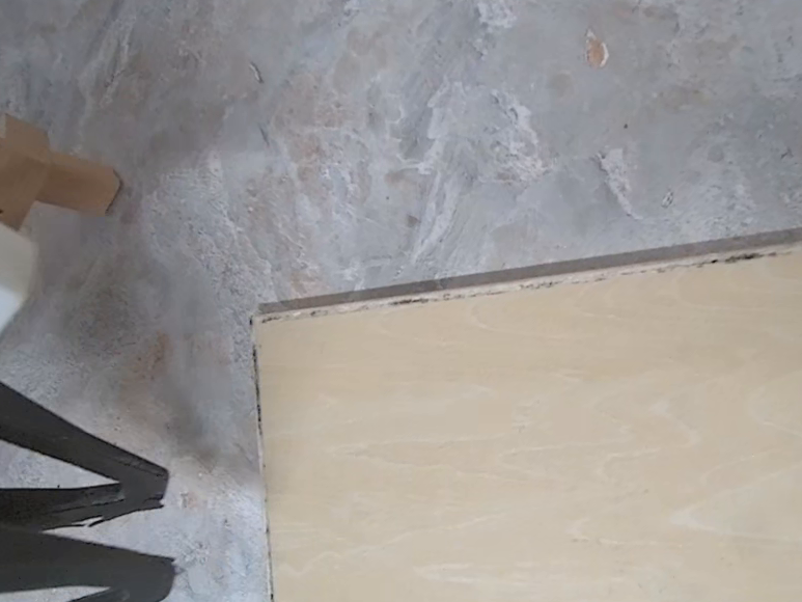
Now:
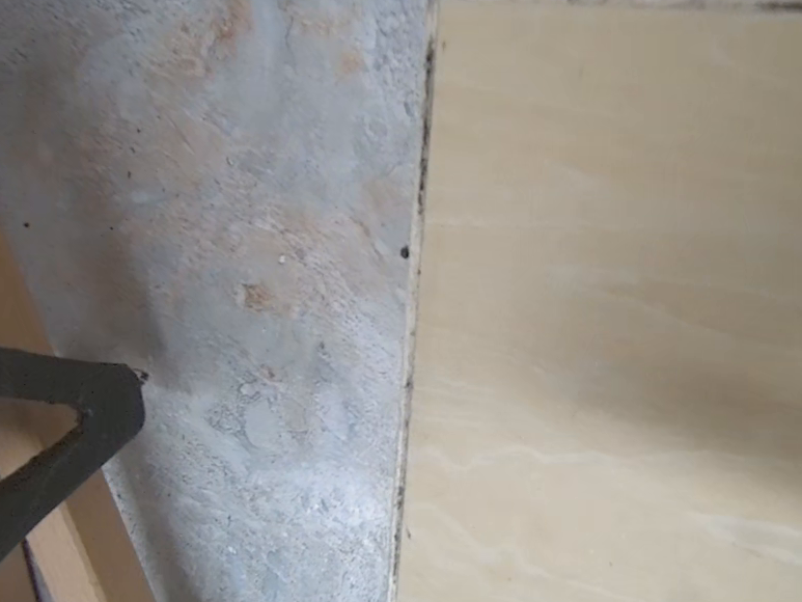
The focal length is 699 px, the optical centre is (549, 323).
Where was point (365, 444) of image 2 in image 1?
[255, 575]
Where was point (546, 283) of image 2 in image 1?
[328, 457]
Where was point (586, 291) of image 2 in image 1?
[347, 457]
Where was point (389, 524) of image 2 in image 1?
out of view
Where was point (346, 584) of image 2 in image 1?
out of view
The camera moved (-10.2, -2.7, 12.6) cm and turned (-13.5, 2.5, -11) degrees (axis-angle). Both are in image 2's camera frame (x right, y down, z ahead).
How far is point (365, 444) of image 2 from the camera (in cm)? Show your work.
In image 1: (255, 575)
Lens distortion: small, but non-square pixels can throw off triangulation
Estimated depth ≈ 17.5 cm
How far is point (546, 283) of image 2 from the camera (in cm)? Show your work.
In image 1: (328, 457)
Lens distortion: small, but non-square pixels can throw off triangulation
Estimated depth ≈ 15.3 cm
